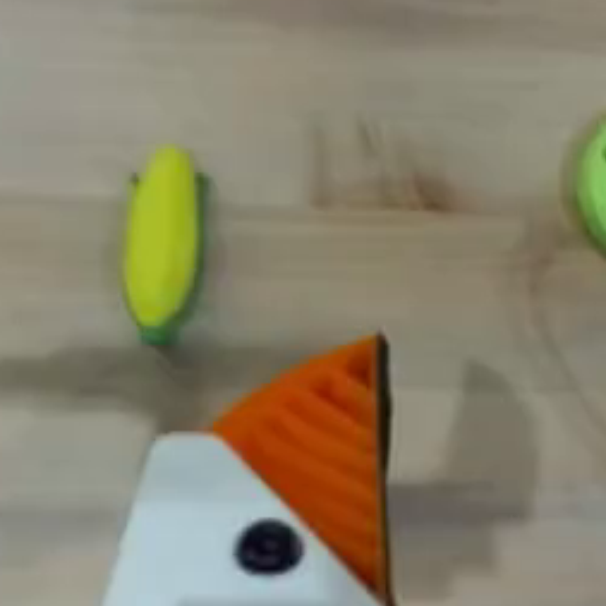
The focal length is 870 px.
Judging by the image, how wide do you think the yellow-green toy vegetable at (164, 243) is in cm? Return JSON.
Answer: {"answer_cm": 3.6}
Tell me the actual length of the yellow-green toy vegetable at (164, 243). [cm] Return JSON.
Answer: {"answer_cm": 9.1}
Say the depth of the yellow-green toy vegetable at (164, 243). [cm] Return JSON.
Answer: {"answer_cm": 39.1}
